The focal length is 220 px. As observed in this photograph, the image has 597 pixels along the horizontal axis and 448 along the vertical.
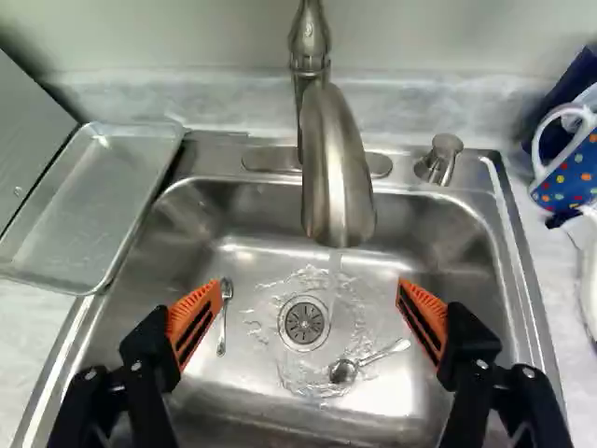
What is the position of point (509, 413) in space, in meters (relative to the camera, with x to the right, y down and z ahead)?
(0.095, 0.084, 0.100)

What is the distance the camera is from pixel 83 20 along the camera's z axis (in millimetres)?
314

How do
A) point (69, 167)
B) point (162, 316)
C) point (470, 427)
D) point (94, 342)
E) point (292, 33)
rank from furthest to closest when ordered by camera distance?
point (69, 167), point (94, 342), point (292, 33), point (162, 316), point (470, 427)

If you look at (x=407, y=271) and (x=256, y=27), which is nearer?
(x=256, y=27)

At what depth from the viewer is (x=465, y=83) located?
31.9 cm

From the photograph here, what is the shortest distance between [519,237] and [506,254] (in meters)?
0.034

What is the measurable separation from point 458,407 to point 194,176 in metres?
0.430

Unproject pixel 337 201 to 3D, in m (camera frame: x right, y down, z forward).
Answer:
(0.018, -0.020, 0.136)

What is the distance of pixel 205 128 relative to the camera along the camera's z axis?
1.421 ft

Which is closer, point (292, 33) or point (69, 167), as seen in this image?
point (292, 33)

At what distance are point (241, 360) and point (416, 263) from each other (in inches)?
16.51

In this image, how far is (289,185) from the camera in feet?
1.217

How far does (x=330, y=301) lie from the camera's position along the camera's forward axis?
49.2cm

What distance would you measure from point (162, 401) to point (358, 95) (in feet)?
1.359

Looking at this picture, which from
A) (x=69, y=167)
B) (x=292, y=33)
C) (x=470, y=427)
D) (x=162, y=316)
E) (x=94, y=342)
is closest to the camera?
(x=470, y=427)

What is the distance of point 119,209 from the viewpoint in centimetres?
36.7

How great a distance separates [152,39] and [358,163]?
425 millimetres

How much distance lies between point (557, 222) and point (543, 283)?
92 mm

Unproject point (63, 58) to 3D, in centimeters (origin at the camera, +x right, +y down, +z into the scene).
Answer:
(-43.1, -30.9, 36.9)

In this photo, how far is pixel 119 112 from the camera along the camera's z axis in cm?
42.9

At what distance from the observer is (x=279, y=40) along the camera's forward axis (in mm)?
319

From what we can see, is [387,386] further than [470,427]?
Yes

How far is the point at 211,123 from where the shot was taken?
428 millimetres
